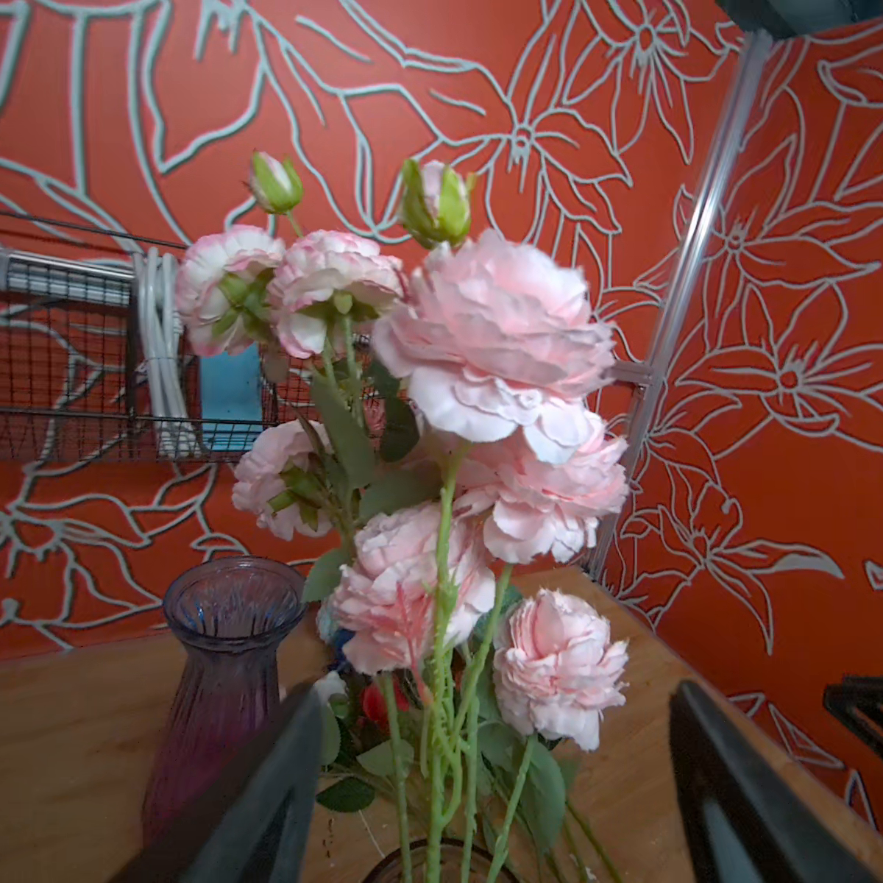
If the stem at pixel column 502, row 848 were turned to face toward the purple vase at pixel column 232, row 605, which way would it face in the image, right or left?

left

Rotate this picture by 180°. Which side is the purple vase at pixel column 232, row 605 on relative to the stem at pixel column 502, row 848, right or left?

right

Rebuilding this photo as paper cutout layers, should the purple vase at pixel column 232, row 605 be placed in front of the stem at pixel column 502, row 848?

no

Which direction should the purple vase at pixel column 232, row 605 be pushed, toward the camera or away from the camera, so it ends up the same distance from the lens as the stem at pixel column 502, row 848?

toward the camera

